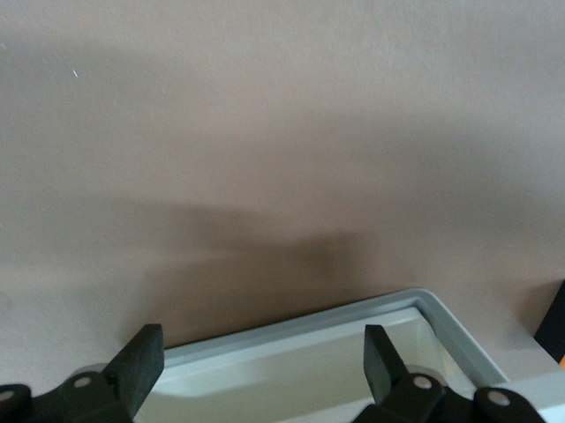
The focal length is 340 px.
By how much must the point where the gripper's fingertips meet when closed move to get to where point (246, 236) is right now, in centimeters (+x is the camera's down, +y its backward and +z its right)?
(-4.6, -8.9, -1.8)

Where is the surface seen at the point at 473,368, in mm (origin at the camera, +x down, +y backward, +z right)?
(102, -225, 125)

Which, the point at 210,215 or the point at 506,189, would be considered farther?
the point at 506,189

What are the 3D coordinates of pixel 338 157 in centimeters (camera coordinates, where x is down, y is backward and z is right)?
(-4.0, -23.5, 3.7)

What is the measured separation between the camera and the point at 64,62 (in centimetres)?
19.0

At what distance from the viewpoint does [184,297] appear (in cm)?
27.0

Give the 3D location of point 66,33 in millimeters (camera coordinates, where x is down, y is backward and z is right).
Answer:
(-99, -185, -119)

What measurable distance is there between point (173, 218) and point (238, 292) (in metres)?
0.080

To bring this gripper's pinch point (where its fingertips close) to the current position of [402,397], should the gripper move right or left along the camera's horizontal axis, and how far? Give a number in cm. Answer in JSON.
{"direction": "right", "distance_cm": 4.4}

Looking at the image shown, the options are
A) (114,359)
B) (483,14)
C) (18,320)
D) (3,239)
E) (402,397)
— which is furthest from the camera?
(18,320)

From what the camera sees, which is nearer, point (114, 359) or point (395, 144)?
point (114, 359)

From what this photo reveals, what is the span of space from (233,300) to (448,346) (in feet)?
0.548

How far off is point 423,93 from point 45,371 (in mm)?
367

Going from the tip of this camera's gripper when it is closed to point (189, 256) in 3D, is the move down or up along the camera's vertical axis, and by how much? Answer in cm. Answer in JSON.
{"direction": "up", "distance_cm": 3.2}

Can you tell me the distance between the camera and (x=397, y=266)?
0.930 ft

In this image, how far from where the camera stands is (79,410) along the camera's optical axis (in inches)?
3.49

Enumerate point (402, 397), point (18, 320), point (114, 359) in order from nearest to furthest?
point (402, 397) < point (114, 359) < point (18, 320)

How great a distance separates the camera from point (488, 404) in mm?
92

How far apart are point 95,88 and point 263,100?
9.8 centimetres

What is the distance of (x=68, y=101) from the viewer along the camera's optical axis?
0.653ft

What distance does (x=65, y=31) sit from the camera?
184mm

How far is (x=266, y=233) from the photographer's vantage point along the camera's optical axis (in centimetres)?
25.4

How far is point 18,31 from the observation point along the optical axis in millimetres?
182

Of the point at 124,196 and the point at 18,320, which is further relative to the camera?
the point at 18,320

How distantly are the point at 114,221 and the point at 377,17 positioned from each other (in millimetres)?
214

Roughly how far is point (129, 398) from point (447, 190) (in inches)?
9.41

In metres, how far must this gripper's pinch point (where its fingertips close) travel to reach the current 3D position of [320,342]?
0.121
